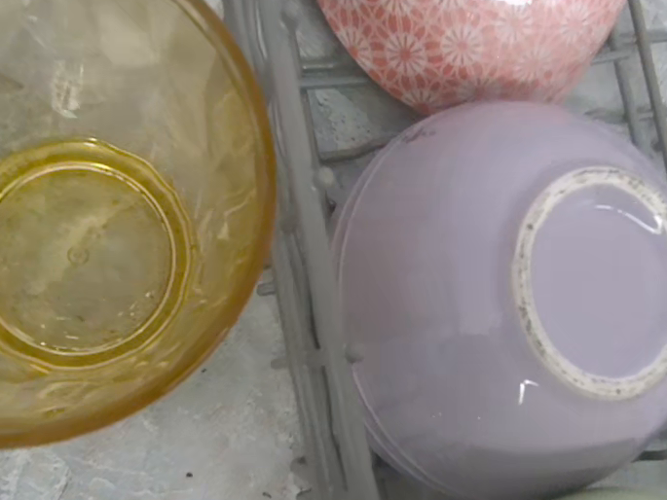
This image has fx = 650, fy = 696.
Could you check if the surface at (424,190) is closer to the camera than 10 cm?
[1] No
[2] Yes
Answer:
[1]
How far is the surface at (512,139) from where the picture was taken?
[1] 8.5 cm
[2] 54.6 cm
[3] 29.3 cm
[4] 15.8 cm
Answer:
[4]
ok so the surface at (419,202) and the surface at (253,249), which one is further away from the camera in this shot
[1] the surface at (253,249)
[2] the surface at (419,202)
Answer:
[2]
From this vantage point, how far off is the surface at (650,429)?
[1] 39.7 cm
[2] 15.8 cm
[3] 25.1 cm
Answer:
[2]
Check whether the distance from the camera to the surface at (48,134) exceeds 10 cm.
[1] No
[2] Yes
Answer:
[2]
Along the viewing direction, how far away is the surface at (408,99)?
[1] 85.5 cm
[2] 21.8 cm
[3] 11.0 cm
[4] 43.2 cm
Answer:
[2]
